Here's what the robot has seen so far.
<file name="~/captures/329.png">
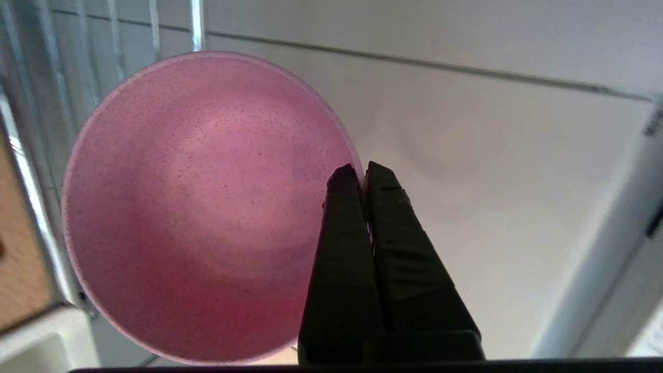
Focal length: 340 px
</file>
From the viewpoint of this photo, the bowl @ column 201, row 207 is 17.0 centimeters away.
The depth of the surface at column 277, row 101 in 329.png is 15.1 centimeters.
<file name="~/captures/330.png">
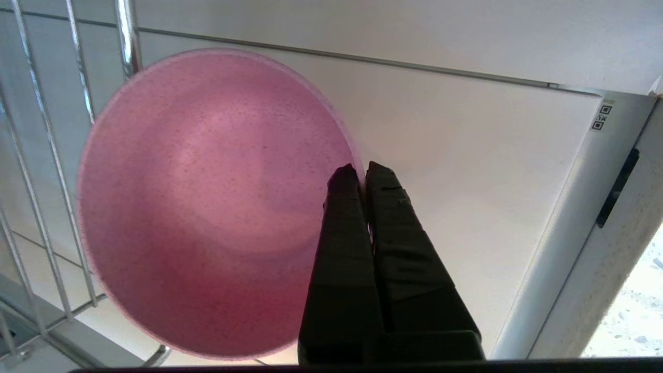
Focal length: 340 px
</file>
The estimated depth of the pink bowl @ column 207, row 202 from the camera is 18.8 centimeters.
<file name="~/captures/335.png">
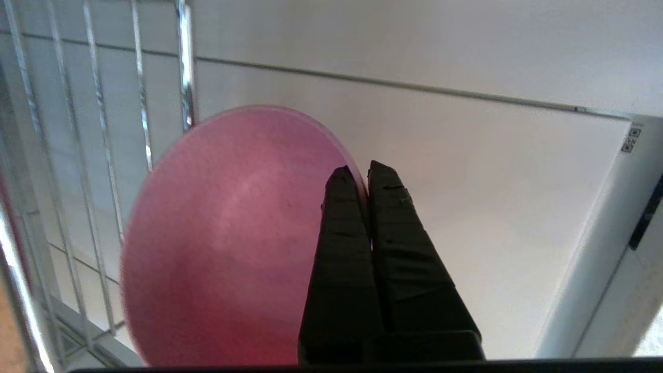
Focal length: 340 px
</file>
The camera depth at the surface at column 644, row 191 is 16.2 centimeters.
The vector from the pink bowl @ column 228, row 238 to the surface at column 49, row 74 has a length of 39.4 centimeters.
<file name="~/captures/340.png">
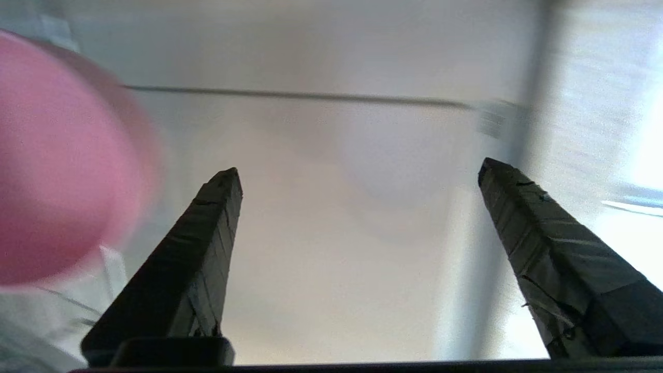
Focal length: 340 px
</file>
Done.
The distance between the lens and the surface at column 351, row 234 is 24.7 centimeters.
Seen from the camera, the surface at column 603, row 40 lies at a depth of 14.0 centimeters.
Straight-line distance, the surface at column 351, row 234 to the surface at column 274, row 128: 9.6 centimeters.
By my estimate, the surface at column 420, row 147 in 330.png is 19.8 centimeters from the camera.
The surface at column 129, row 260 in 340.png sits 40.0 centimeters from the camera.
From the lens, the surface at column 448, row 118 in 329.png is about 19.9 centimeters away.
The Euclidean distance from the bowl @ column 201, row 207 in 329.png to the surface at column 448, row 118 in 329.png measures 14.8 centimeters.
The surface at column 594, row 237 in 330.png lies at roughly 17.3 centimeters from the camera.
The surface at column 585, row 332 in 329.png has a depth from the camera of 18.9 centimeters.
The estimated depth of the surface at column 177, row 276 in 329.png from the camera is 15.4 centimeters.
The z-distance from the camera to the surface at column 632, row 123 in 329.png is 15.2 centimeters.
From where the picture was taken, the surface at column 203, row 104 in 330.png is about 16.7 centimeters away.
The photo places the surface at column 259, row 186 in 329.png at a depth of 16.8 centimeters.
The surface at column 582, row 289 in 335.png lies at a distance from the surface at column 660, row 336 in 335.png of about 3.5 centimeters.
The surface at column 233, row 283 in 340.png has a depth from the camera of 32.9 centimeters.
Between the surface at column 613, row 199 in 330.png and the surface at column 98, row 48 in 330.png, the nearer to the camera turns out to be the surface at column 613, row 199 in 330.png.
